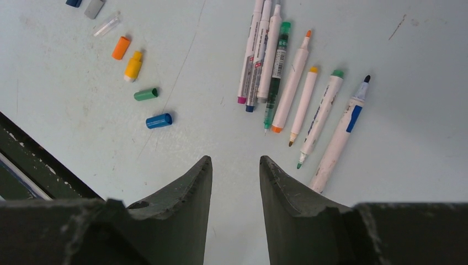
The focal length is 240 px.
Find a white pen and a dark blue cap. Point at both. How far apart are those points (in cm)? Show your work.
White pen: at (335, 82), depth: about 24.0 cm
Dark blue cap: at (161, 121), depth: about 30.2 cm
Difference across the image: about 19.9 cm
Depth difference = 30.2 - 24.0 = 6.2 cm
Total distance = sqrt(difference across the image^2 + depth difference^2) = sqrt(19.9^2 + 6.2^2) = 20.8 cm
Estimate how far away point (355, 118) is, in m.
0.238
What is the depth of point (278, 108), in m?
0.263
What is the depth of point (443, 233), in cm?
3.1
